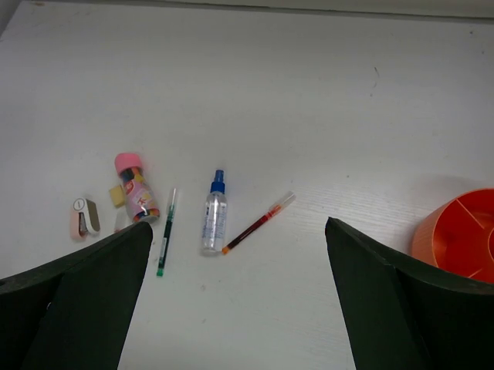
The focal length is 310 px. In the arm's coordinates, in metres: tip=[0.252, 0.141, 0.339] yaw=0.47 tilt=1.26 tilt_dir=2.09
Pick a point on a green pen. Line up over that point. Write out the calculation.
Green pen: pixel (172, 200)
Spot straight below the gripper: (278, 281)
Gap right in the picture ≈ -0.169 m
Gap up in the picture ≈ 0.132 m
Picture right, in the arm's axes = (cos(yaw), sin(yaw)) = (cos(0.47), sin(0.47)) = (0.892, 0.453)
Picture up, in the arm's axes = (-sin(yaw), cos(yaw)) = (-0.453, 0.892)
Move = gap right * picture right + gap up * picture up = -0.169 * (0.892, 0.453) + 0.132 * (-0.453, 0.892) = (-0.211, 0.041) m
Goal = tip + move = (0.252, 0.141) + (-0.211, 0.041) = (0.041, 0.182) m
Distance to move = sqrt((-0.211)^2 + 0.041^2) = 0.215 m
Lined up already (within 0.02 m)? 0.215 >= 0.02, so no
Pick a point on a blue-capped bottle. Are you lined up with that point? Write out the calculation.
Blue-capped bottle: pixel (214, 217)
Spot straight below the gripper: (278, 281)
Gap right in the picture ≈ -0.092 m
Gap up in the picture ≈ 0.094 m
Picture right, in the arm's axes = (cos(yaw), sin(yaw)) = (cos(0.47), sin(0.47)) = (0.892, 0.453)
Picture up, in the arm's axes = (-sin(yaw), cos(yaw)) = (-0.453, 0.892)
Move = gap right * picture right + gap up * picture up = -0.092 * (0.892, 0.453) + 0.094 * (-0.453, 0.892) = (-0.125, 0.042) m
Goal = tip + move = (0.252, 0.141) + (-0.125, 0.042) = (0.127, 0.183) m
Distance to move = sqrt((-0.125)^2 + 0.042^2) = 0.132 m
Lined up (within 0.02 m)? 0.132 >= 0.02, so no
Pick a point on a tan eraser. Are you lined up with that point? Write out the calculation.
Tan eraser: pixel (117, 194)
Spot straight below the gripper: (278, 281)
Gap right in the picture ≈ -0.262 m
Gap up in the picture ≈ 0.142 m
Picture right, in the arm's axes = (cos(yaw), sin(yaw)) = (cos(0.47), sin(0.47)) = (0.892, 0.453)
Picture up, in the arm's axes = (-sin(yaw), cos(yaw)) = (-0.453, 0.892)
Move = gap right * picture right + gap up * picture up = -0.262 * (0.892, 0.453) + 0.142 * (-0.453, 0.892) = (-0.298, 0.008) m
Goal = tip + move = (0.252, 0.141) + (-0.298, 0.008) = (-0.046, 0.149) m
Distance to move = sqrt((-0.298)^2 + 0.008^2) = 0.298 m
Lined up (within 0.02 m)? 0.298 >= 0.02, so no
